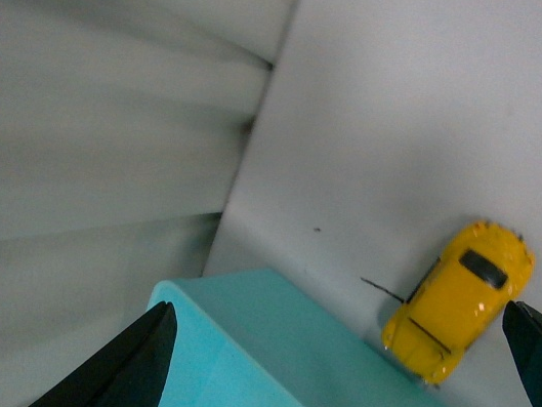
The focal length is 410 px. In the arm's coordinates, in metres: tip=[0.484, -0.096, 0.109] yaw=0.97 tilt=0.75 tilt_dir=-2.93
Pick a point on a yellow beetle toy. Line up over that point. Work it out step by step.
Yellow beetle toy: pixel (459, 299)
Going straight down, the gripper lands at: (459, 252)
Gap right in the image ≈ 0.003 m
Gap up in the image ≈ -0.024 m
Image right, in the arm's axes = (cos(yaw), sin(yaw)) = (cos(0.97), sin(0.97)) = (0.565, 0.825)
Image up, in the arm's axes = (-sin(yaw), cos(yaw)) = (-0.825, 0.565)
Move = gap right · image right + gap up · image up = 0.003 · (0.565, 0.825) + (-0.024) · (-0.825, 0.565) = (0.021, -0.011) m
New position = tip + move = (0.484, -0.096) + (0.021, -0.011) = (0.505, -0.107) m
Distance to move = √(0.021² + (-0.011)²) = 0.024 m
Lined up to begin with (within 0.02 m)? 0.024 ≥ 0.02, so no
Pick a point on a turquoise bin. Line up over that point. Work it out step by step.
Turquoise bin: pixel (277, 376)
Going straight down, the gripper lands at: (459, 252)
Gap right in the image ≈ -0.071 m
Gap up in the image ≈ -0.064 m
Image right, in the arm's axes = (cos(yaw), sin(yaw)) = (cos(0.97), sin(0.97)) = (0.565, 0.825)
Image up, in the arm's axes = (-sin(yaw), cos(yaw)) = (-0.825, 0.565)
Move = gap right · image right + gap up · image up = -0.071 · (0.565, 0.825) + (-0.064) · (-0.825, 0.565) = (0.013, -0.095) m
New position = tip + move = (0.484, -0.096) + (0.013, -0.095) = (0.497, -0.191) m
Distance to move = √(0.013² + (-0.095)²) = 0.096 m
Lined up to begin with (within 0.02 m)? 0.096 ≥ 0.02, so no
